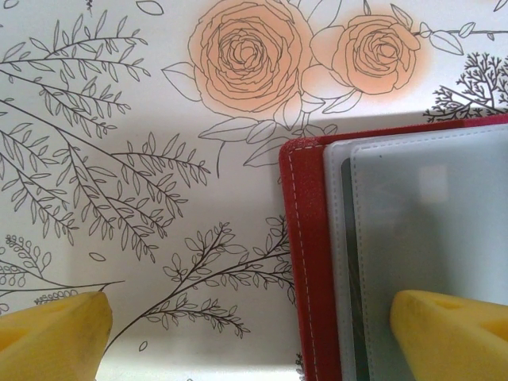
Q: Where does the dark strip at (x=352, y=238) lie vertically with respect to the gripper's line of approach, according to the wrist camera?
A: up: 1.9 cm
Q: need to line the fingers up with the dark strip at (x=352, y=238), which way, left or right?
A: left B: right
A: B: right
Q: how far do I still have to push forward to be even with the dark strip at (x=352, y=238)
A: 0.7 cm
